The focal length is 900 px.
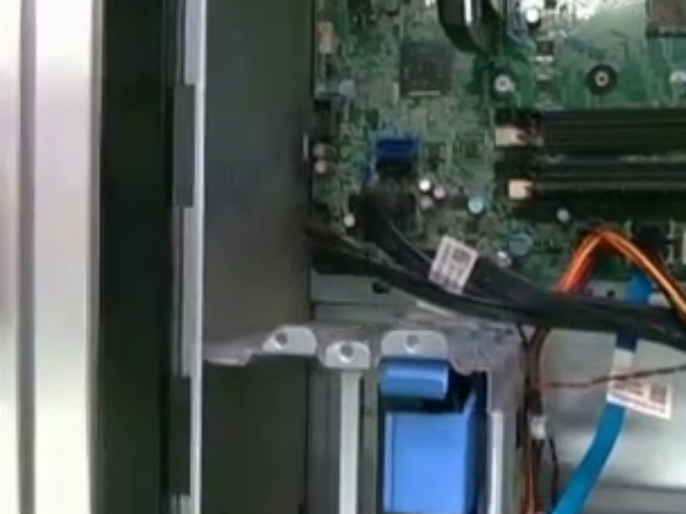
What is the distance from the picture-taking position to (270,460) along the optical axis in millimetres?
353

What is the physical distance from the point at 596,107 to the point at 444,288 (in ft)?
0.353

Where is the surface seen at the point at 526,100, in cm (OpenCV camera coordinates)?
(7.5, -6.4, 36.5)

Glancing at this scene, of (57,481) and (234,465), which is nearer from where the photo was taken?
(234,465)

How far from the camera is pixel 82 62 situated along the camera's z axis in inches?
17.67

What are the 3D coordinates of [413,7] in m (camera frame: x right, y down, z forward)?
(0.030, -0.105, 0.380)

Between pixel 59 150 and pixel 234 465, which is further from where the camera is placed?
pixel 59 150

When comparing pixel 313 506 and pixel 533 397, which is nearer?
pixel 533 397

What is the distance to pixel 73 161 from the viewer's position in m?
0.450

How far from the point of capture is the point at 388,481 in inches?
9.18

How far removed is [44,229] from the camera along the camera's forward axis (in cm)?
45.4

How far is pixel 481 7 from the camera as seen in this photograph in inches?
12.70

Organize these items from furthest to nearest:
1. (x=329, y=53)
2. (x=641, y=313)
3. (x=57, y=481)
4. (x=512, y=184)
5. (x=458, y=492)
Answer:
(x=57, y=481), (x=329, y=53), (x=512, y=184), (x=641, y=313), (x=458, y=492)

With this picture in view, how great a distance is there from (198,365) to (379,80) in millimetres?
185

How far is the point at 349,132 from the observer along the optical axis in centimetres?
38.6

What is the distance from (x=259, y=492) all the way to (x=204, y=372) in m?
0.109

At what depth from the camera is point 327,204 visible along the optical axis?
386 mm

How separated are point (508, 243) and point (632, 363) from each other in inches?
3.00

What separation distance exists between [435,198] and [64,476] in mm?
234

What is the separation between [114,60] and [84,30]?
22.7 centimetres

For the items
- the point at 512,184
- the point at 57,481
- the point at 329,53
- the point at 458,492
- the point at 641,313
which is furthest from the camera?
the point at 57,481

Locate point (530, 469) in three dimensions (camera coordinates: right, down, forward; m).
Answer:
(0.065, 0.074, 0.308)

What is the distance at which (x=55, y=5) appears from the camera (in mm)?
454
